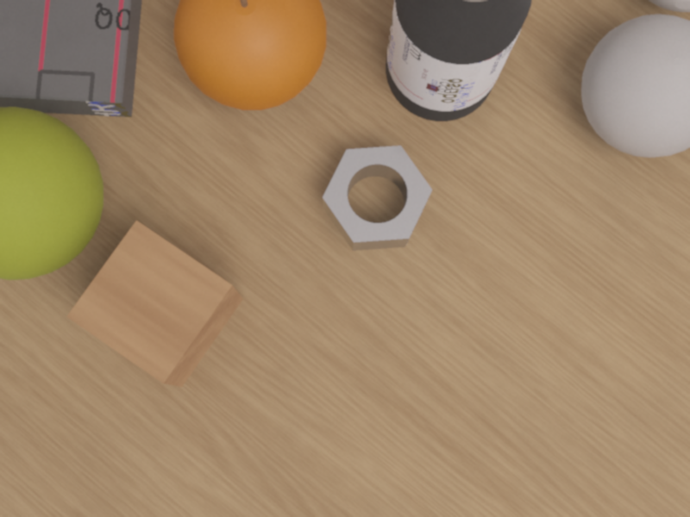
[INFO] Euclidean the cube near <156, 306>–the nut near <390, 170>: 11.0 centimetres
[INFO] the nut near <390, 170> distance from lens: 39.6 centimetres
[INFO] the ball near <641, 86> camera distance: 36.5 centimetres
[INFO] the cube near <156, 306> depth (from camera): 35.8 centimetres
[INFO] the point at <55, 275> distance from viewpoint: 40.4 centimetres
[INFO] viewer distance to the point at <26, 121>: 35.6 centimetres
